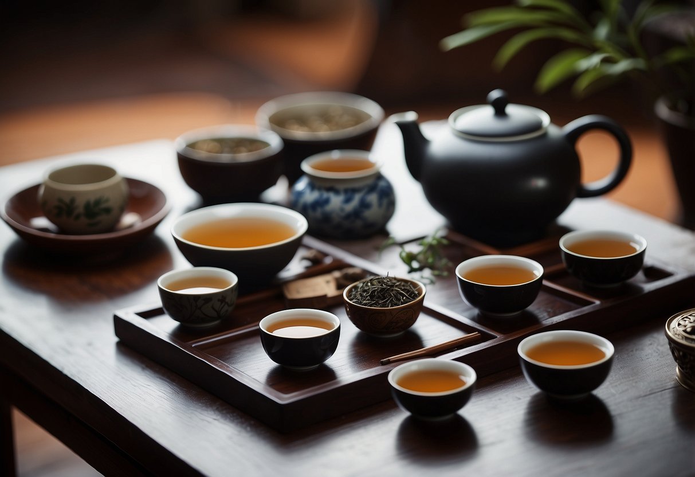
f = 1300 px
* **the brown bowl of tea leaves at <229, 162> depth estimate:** 112.6 centimeters.
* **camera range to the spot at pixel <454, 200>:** 105.0 centimeters.
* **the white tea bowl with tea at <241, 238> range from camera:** 102.6 centimeters.
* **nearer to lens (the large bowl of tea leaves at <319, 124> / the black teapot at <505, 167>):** The black teapot.
